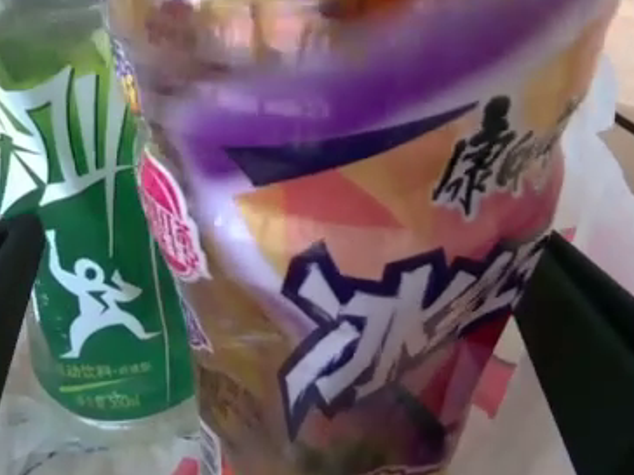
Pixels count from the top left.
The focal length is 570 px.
Is the point at (53, 89) more distant from the camera than 50mm? Write 1 for yes and 0 for no.
1

Let me check the distance from the point at (65, 414) to the point at (565, 418).
They're about 156mm apart.

Tell me the distance from the viewpoint to the point at (619, 378).
The depth is 89mm.

Roughly how far is the point at (100, 296) from the point at (53, 89) in the actual scene?
I get 61mm.

